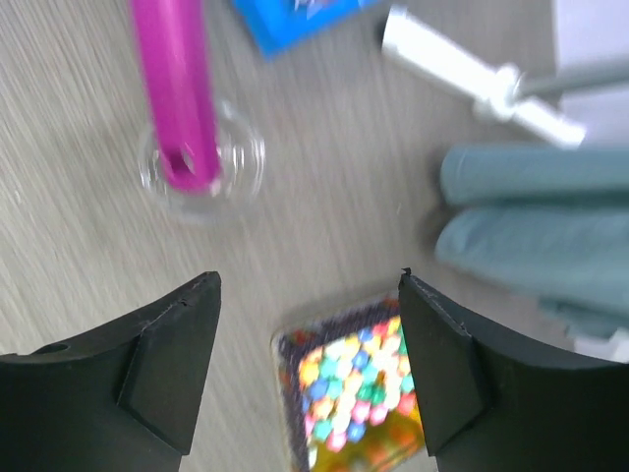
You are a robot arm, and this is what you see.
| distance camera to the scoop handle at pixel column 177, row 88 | 5.8 in |
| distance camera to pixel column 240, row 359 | 14.0 in |
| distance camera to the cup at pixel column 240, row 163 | 12.9 in |
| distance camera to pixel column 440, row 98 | 17.0 in |
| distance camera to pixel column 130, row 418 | 3.0 in |
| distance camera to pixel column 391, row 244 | 16.9 in |
